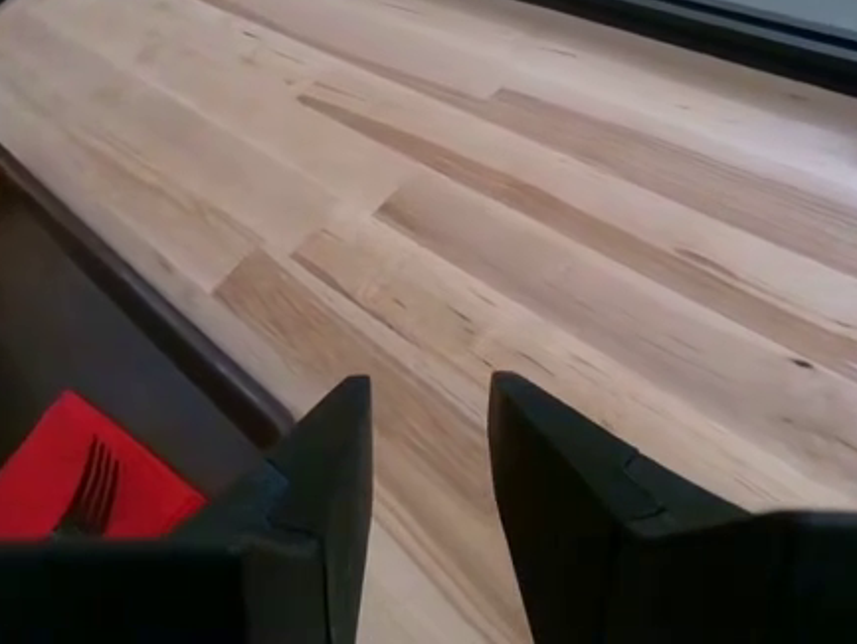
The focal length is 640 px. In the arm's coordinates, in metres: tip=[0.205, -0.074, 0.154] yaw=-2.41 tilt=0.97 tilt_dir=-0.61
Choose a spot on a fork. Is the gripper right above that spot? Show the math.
Fork: pixel (88, 514)
Where the gripper would land: (532, 565)
Gap right in the image ≈ -0.197 m
Gap up in the image ≈ 0.028 m
Image right, in the arm's axes = (cos(yaw), sin(yaw)) = (cos(-2.41), sin(-2.41)) = (-0.744, -0.668)
Image up, in the arm's axes = (-sin(yaw), cos(yaw)) = (0.668, -0.744)
Move = gap right × image right + gap up × image up = -0.197 × (-0.744, -0.668) + 0.028 × (0.668, -0.744) = (0.165, 0.111) m
Target = tip + move = (0.205, -0.074) + (0.165, 0.111) = (0.370, 0.037) m
Length of the move = √(0.165² + 0.111²) = 0.199 m
Lined up (within 0.02 m)? 0.199 ≥ 0.02, so no
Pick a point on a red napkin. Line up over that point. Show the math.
Red napkin: pixel (18, 506)
Where the gripper would land: (532, 565)
Gap right in the image ≈ -0.238 m
Gap up in the image ≈ 0.034 m
Image right, in the arm's axes = (cos(yaw), sin(yaw)) = (cos(-2.41), sin(-2.41)) = (-0.744, -0.668)
Image up, in the arm's axes = (-sin(yaw), cos(yaw)) = (0.668, -0.744)
Move = gap right × image right + gap up × image up = -0.238 × (-0.744, -0.668) + 0.034 × (0.668, -0.744) = (0.200, 0.134) m
Target = tip + move = (0.205, -0.074) + (0.200, 0.134) = (0.405, 0.060) m
Length of the move = √(0.200² + 0.134²) = 0.241 m
Lined up already (within 0.02 m)? 0.241 ≥ 0.02, so no
